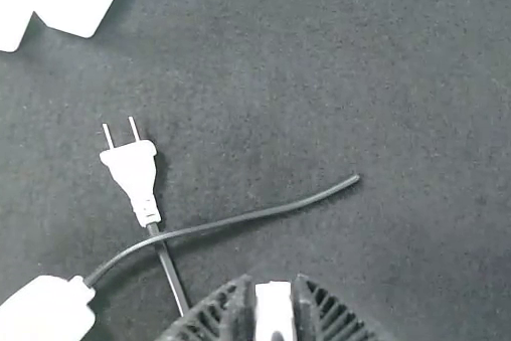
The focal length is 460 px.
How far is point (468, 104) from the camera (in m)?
0.21
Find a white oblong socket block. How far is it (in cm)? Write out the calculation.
Location: (71, 14)
Endpoints: (38, 16), (104, 16)
Size in the image = 104 - 38 = 66 px
Actual size: about 3.2 cm
Depth = focal length * actual size / size in the image = 460 * 3.2 / 66 = 22.3 cm
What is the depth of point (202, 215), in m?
0.21
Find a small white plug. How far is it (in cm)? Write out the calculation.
Location: (129, 161)
Endpoints: (116, 181), (153, 159)
Size in the image = sqrt((153 - 116)^2 + (181 - 159)^2) = 43 px
Actual size: about 2.1 cm
Depth = focal length * actual size / size in the image = 460 * 2.1 / 43 = 22.5 cm
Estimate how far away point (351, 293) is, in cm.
19.8
